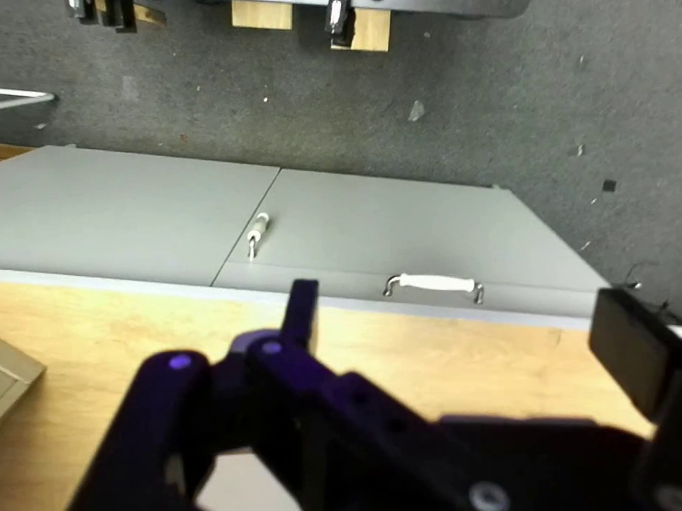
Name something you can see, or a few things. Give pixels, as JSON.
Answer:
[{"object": "wooden counter", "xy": [494, 361]}]

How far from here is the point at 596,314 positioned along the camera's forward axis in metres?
0.158

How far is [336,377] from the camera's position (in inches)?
3.88

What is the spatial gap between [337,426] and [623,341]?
0.096m

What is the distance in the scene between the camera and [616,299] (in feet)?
0.482

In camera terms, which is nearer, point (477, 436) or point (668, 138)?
point (477, 436)

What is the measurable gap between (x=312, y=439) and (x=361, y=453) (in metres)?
0.016

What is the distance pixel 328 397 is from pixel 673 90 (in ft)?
4.287

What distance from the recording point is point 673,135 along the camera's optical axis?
1148 mm

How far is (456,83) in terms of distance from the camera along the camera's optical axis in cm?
111.6

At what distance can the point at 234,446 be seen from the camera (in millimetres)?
117

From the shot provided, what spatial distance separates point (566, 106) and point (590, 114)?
58 mm

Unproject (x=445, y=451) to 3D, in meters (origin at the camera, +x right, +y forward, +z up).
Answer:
(0.015, 0.076, -0.029)

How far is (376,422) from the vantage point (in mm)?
85

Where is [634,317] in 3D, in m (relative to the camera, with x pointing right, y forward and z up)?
(0.078, 0.137, -0.016)

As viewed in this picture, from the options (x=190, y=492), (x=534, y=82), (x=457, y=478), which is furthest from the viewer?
(x=534, y=82)

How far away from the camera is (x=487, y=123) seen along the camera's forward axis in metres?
1.145
